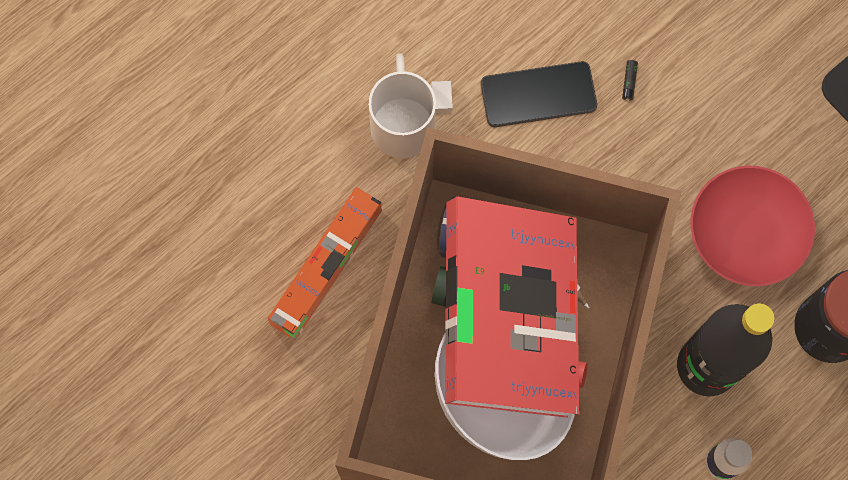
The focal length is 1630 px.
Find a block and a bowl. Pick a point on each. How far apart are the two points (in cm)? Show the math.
Block: pixel (442, 96), depth ≈ 203.9 cm
Bowl: pixel (752, 225), depth ≈ 201.9 cm
Gap across the image ≈ 41.7 cm
Depth gap = 203.9 - 201.9 = 2.0 cm
Straight-line distance = √(gap across the image² + depth gap²) = √(41.7² + 2.0²) = 41.7 cm
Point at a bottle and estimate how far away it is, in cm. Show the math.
Position in the image: (726, 348)
Edge pixels: (704, 323), (751, 371)
Size in the image = √((751 - 704)² + (371 - 323)²) = 67 px
Real size ≈ 7.3 cm
Depth = focal length · real size / size in the image = 1630 · 7.3 / 67 = 177.6 cm
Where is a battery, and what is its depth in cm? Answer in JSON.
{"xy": [630, 80], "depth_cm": 205.2}
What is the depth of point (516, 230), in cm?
183.7
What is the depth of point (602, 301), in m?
1.996
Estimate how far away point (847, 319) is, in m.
1.843
